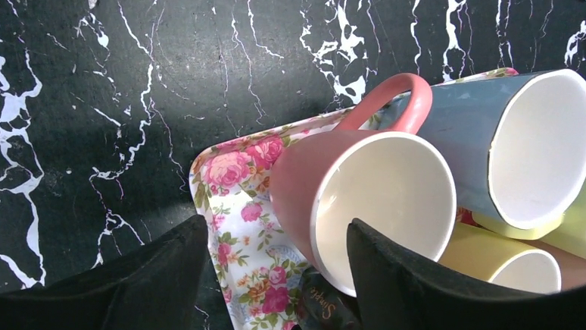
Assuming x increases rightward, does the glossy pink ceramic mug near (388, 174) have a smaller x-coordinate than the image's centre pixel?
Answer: No
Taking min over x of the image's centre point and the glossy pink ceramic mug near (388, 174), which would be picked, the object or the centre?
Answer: The centre
